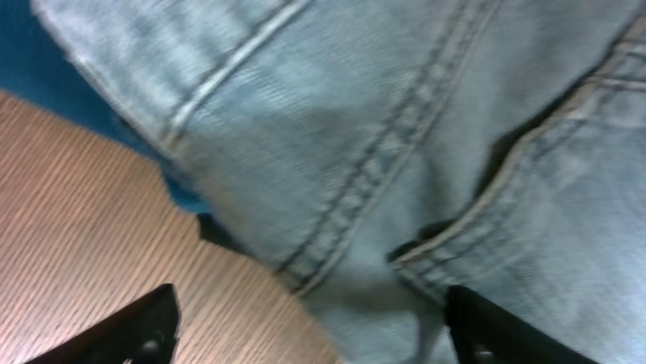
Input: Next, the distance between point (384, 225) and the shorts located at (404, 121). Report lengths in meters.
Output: 0.027 meters
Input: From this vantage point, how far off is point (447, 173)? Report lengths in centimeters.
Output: 8.5 centimeters
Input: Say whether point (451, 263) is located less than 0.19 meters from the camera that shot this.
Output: Yep
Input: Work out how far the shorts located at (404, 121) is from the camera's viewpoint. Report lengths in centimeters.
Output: 7.8 centimeters
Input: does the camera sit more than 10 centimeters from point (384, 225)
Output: Nope
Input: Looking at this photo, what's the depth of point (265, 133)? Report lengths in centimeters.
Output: 7.3 centimeters
